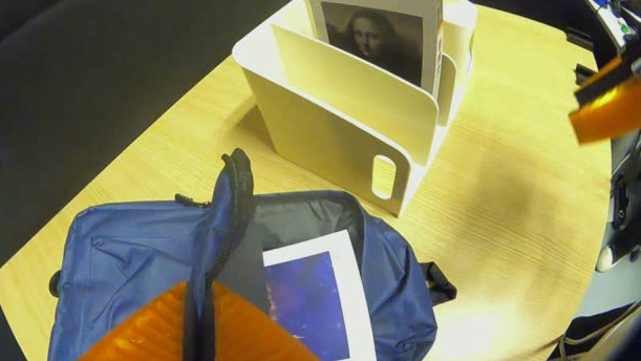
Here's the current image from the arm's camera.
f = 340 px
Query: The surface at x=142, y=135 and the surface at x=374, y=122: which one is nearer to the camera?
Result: surface at x=374, y=122
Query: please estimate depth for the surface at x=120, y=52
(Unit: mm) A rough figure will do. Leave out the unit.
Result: 397
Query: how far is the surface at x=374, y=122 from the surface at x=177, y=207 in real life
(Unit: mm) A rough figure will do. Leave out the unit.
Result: 278
